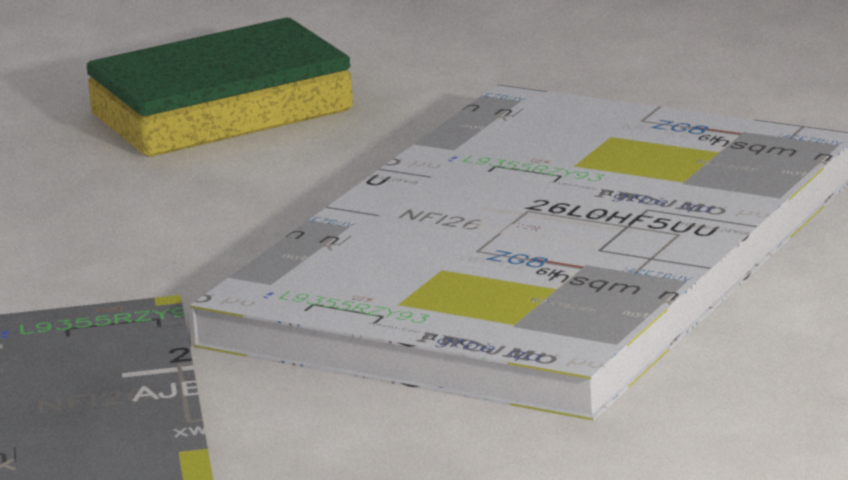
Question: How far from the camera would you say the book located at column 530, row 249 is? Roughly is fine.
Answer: Maybe 4 ft.

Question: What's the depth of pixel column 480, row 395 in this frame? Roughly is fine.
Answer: Estimated at 4 ft.

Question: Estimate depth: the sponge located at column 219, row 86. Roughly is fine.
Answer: 5 ft, roughly.

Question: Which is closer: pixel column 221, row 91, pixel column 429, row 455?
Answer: Pixel column 429, row 455 is closer to the camera.

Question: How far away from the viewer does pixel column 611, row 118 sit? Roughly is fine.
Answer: 5 ft or so.

